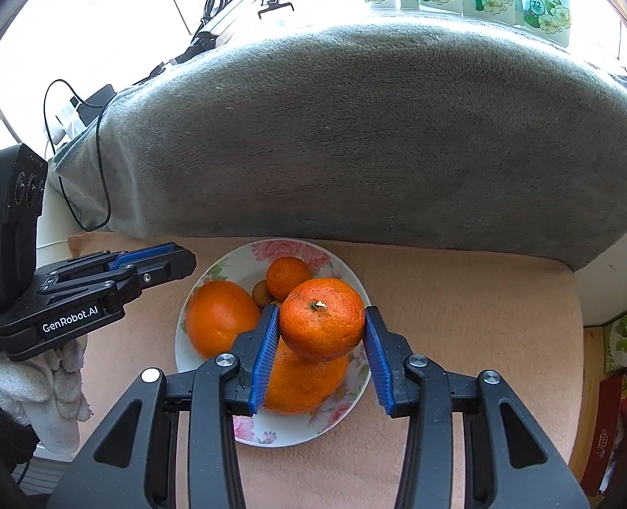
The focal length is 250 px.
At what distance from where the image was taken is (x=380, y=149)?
0.127m

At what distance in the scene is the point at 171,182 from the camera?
176mm

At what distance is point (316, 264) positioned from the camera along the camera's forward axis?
215 mm

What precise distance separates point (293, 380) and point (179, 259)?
0.103m

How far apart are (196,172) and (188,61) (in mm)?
84

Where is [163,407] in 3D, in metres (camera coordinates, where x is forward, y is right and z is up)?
(0.060, -0.048, -0.050)

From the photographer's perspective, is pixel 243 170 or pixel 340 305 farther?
pixel 243 170

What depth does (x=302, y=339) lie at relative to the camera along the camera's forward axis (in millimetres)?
104

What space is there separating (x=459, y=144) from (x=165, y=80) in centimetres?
18.9

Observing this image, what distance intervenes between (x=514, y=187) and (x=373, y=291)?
0.455 feet

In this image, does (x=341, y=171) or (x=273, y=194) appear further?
(x=273, y=194)

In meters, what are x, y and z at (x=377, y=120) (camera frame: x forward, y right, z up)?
(0.111, 0.031, 0.066)

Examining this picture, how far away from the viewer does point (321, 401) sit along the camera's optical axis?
5.38 inches

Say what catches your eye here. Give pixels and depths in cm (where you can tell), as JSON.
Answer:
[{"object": "plate", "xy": [346, 276]}, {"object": "peach cloth", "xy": [461, 317], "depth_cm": 17.9}, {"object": "orange", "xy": [305, 383], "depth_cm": 13.0}, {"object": "tangerine", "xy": [322, 319], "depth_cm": 10.4}]

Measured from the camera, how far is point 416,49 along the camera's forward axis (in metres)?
0.074

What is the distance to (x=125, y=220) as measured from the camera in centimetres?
32.0

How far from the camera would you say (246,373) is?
0.243 feet

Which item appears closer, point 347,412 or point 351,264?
point 347,412
